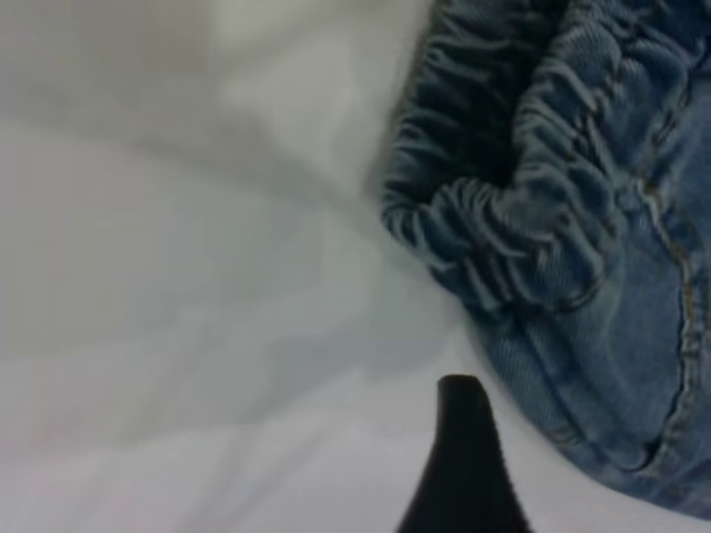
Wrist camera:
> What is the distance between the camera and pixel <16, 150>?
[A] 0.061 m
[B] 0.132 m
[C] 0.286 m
B
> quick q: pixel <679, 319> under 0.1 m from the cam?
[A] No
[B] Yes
A
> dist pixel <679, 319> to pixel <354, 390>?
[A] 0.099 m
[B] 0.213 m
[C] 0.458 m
A
